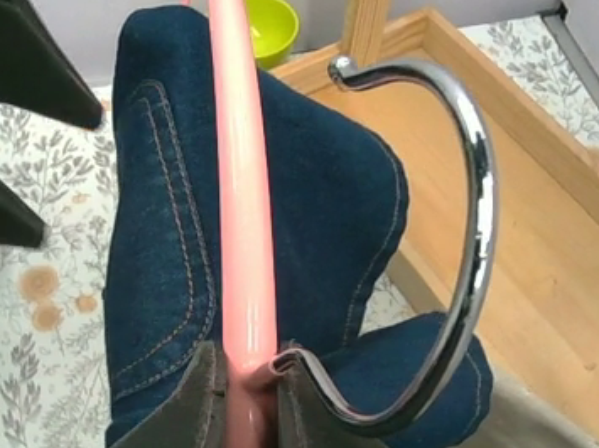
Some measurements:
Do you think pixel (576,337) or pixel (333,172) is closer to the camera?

pixel (333,172)

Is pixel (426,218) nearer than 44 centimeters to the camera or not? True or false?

False.

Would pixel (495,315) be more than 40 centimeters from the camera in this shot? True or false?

True.

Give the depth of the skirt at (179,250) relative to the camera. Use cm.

23.2

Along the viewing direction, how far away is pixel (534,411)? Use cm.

40.2

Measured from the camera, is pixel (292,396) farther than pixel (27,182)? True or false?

False.

